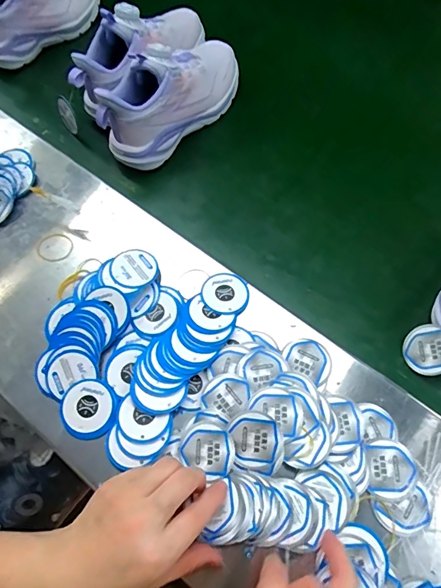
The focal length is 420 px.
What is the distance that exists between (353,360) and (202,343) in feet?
0.467

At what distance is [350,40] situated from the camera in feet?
2.044

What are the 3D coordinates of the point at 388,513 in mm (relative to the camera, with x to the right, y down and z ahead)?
(136, 178, 342)

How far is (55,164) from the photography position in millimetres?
501

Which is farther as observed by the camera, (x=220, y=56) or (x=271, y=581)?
(x=220, y=56)

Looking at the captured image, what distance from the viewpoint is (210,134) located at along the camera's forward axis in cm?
54.7

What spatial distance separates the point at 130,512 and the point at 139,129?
1.284ft

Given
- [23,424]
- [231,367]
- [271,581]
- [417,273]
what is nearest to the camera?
[271,581]

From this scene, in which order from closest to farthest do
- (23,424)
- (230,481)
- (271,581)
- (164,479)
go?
(271,581) < (164,479) < (230,481) < (23,424)

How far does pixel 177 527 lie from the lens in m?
0.293

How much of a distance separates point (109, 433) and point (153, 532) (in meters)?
0.114

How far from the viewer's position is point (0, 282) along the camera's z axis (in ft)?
1.496

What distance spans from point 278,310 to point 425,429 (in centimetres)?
16.7

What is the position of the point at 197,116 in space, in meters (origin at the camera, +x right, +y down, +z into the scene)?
(-0.028, -0.222, 0.529)

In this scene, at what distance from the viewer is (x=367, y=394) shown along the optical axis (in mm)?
387

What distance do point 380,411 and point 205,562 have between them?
0.627 ft

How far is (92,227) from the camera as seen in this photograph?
0.508m

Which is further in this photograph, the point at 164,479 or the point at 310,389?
the point at 310,389

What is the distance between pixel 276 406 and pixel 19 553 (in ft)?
0.718

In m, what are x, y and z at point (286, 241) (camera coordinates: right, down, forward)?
(0.076, -0.060, 0.485)

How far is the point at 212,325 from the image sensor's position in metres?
0.408

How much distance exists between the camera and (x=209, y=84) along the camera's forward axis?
0.521 metres

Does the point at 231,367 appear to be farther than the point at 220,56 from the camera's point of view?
No
